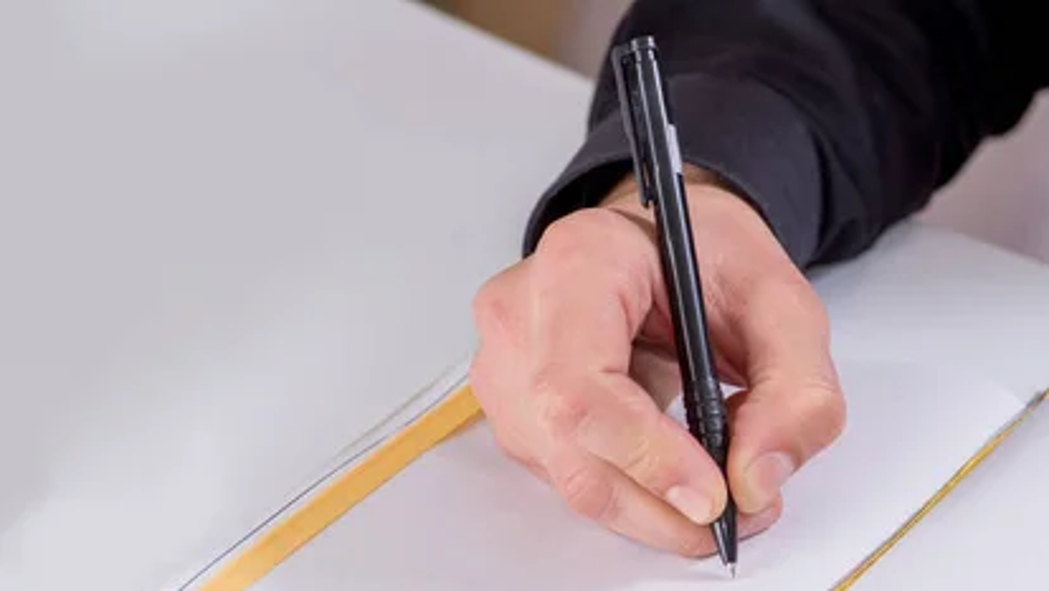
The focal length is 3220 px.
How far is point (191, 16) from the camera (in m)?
1.048
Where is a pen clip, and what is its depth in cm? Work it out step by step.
Pixel: (634, 120)
Endpoints: (622, 46), (647, 206)
Span in pixels = sqrt((647 - 622)**2 + (206 - 46)**2) = 162 px
Real span ~ 4.1 cm
Distance from the camera = focal length * real span / span in pixels = 3220 * 4.1 / 162 = 81.5 cm
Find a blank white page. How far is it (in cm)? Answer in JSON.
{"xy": [578, 589], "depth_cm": 78.1}
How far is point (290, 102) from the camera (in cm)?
101.1
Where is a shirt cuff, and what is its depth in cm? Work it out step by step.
Pixel: (718, 148)
Endpoints: (571, 161), (817, 158)
Span in pixels = sqrt((817 - 571)**2 + (161 - 158)**2) = 246 px
Real span ~ 6.8 cm
Distance from the camera = focal length * real span / span in pixels = 3220 * 6.8 / 246 = 89.0 cm
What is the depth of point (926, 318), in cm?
90.3
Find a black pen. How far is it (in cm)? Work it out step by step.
Pixel: (677, 265)
Endpoints: (632, 41), (733, 574)
Span in pixels = sqrt((733 - 632)**2 + (574 - 41)**2) = 542 px
Real span ~ 13.6 cm
Distance from the camera = focal length * real span / span in pixels = 3220 * 13.6 / 542 = 80.8 cm
